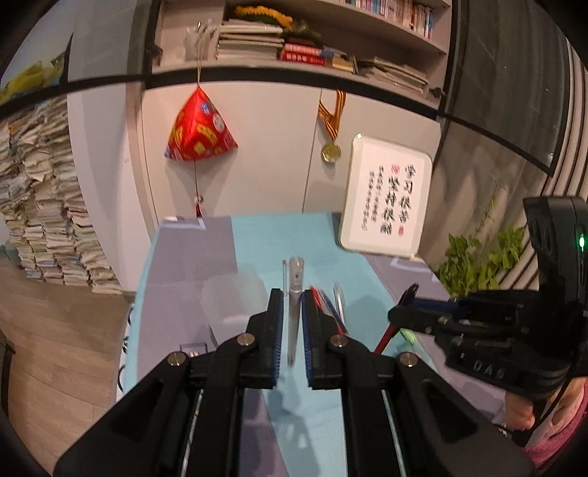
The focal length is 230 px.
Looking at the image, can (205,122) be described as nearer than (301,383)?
No

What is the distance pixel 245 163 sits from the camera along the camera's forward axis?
0.645 metres

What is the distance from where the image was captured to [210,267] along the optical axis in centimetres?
37.9

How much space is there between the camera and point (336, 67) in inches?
22.32

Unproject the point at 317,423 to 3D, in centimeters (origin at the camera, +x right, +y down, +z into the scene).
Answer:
(2.6, 21.7, 19.9)

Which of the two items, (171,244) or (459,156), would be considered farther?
(459,156)

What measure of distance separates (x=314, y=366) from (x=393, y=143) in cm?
46.9

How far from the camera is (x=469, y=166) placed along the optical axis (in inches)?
26.04

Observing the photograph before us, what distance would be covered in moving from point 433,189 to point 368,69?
0.603 m

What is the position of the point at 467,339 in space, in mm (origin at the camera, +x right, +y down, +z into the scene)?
(99, 57, 92)

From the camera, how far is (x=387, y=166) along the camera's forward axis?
42.4 cm

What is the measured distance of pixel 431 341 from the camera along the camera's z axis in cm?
30.1

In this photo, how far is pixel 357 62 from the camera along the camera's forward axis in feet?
2.195

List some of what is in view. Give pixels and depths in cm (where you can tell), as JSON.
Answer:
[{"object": "cup", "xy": [233, 297], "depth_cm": 23.6}, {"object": "clear white pen", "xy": [295, 272]}, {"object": "knife", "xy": [384, 339]}]

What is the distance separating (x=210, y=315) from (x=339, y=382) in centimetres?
17.8

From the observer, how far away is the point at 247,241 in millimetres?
448

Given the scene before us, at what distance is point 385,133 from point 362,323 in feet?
2.111

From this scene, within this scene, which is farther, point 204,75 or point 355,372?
point 204,75
